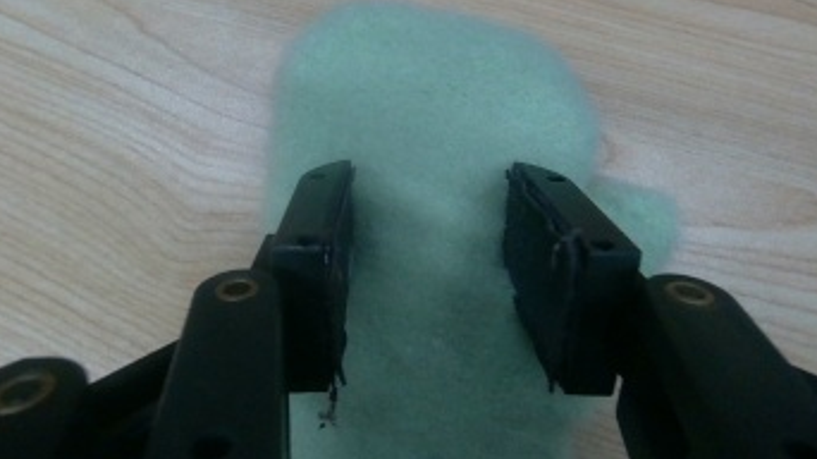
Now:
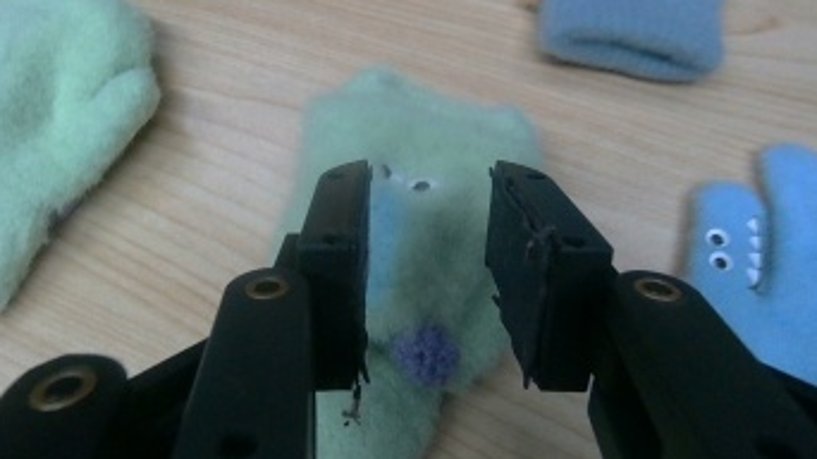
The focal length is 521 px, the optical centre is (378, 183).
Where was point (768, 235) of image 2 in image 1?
out of view
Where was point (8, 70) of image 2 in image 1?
out of view
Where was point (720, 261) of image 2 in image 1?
out of view
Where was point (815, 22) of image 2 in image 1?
out of view
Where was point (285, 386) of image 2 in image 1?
on the gripper
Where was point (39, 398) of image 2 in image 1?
on the gripper
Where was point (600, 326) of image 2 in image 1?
on the gripper
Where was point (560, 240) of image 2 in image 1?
on the gripper
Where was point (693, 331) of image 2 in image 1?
on the gripper
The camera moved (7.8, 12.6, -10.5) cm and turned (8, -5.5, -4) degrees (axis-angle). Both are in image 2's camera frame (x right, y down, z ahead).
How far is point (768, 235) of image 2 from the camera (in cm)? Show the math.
In image 1: out of view, so can't triangulate
Depth: about 14.4 cm
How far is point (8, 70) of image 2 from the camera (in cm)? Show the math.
In image 1: out of view, so can't triangulate
Depth: about 16.5 cm
